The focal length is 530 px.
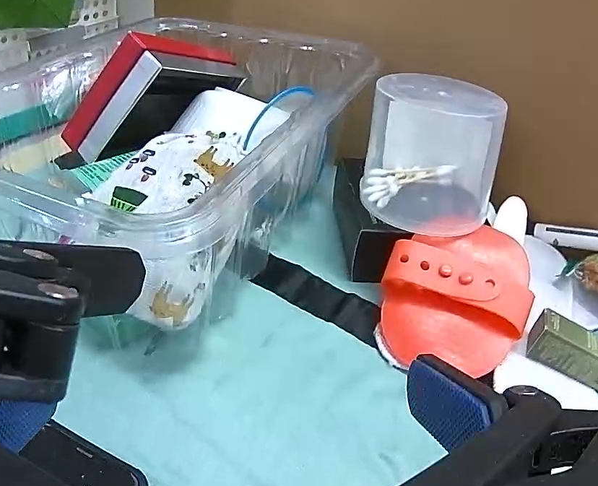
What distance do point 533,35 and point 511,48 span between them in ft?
0.07

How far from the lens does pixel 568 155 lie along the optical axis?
0.37 m

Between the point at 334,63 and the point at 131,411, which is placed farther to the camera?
the point at 334,63

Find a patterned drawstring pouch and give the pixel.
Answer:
(178, 173)

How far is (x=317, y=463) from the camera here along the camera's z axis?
0.25 m

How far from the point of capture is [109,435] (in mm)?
245

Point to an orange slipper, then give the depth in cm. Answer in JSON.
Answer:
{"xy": [452, 296], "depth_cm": 30.8}

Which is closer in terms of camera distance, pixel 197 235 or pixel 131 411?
pixel 197 235

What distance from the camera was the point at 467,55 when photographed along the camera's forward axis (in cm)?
38.0

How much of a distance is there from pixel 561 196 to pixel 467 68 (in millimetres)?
122

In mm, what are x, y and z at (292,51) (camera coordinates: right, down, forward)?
(-3, -161, 438)

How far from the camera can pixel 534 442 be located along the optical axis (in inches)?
3.13

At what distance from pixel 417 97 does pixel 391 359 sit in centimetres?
16.1

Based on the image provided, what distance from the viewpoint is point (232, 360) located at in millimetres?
297

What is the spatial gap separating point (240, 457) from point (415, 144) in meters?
0.21

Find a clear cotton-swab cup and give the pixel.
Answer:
(434, 155)

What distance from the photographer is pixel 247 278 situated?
35.4 cm

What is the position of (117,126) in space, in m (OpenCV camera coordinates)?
(-0.125, -0.081, 0.353)

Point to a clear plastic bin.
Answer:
(293, 166)

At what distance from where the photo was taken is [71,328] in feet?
0.26

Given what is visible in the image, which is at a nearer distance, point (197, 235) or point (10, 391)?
point (10, 391)
